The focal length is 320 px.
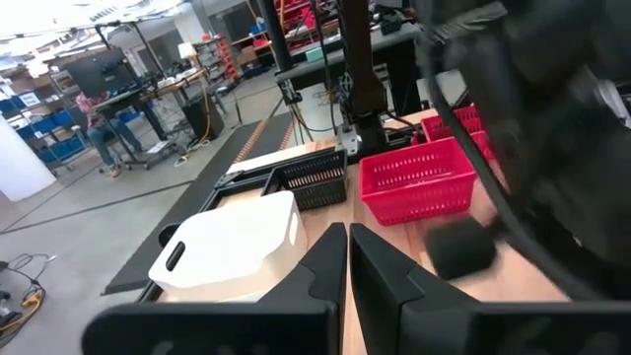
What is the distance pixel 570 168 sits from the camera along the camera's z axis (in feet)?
0.498

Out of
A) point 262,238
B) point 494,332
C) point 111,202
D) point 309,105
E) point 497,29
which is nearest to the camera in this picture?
point 494,332

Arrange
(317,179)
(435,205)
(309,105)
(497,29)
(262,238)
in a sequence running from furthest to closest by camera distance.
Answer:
(309,105) → (317,179) → (262,238) → (435,205) → (497,29)

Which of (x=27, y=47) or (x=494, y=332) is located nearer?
(x=494, y=332)

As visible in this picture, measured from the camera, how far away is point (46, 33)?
410.7 centimetres

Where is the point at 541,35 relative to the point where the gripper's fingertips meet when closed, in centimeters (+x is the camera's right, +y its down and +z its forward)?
(8.6, -8.1, 2.6)

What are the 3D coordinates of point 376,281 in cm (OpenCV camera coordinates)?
(1.3, 2.3, 7.2)

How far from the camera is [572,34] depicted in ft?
0.410

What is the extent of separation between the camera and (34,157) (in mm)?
4563

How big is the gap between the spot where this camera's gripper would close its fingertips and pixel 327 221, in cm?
41.4

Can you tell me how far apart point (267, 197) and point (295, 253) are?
0.124 metres

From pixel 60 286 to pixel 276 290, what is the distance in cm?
327.0

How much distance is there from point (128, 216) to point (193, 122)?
181.3cm

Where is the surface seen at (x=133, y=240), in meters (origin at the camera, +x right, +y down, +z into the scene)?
(-1.603, 0.516, 2.751)

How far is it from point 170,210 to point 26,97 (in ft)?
10.924

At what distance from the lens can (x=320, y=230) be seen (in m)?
0.507

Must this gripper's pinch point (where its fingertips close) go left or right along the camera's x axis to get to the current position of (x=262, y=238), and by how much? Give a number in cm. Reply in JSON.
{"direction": "left", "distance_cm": 10.3}

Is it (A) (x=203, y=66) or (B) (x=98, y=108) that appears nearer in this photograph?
(B) (x=98, y=108)

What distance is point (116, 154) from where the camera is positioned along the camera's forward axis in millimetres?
4731

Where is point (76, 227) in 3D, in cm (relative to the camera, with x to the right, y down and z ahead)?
(-264.5, 51.0, 345.3)

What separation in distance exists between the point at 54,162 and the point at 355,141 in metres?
5.728

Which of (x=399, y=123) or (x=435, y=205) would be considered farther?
(x=399, y=123)

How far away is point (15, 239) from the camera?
3744 mm

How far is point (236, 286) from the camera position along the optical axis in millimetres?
400

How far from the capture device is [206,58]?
4.756 m

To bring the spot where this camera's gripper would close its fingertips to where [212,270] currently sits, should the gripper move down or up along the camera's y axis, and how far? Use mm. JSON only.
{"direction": "down", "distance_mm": 126}

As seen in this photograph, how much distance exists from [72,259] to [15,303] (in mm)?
463
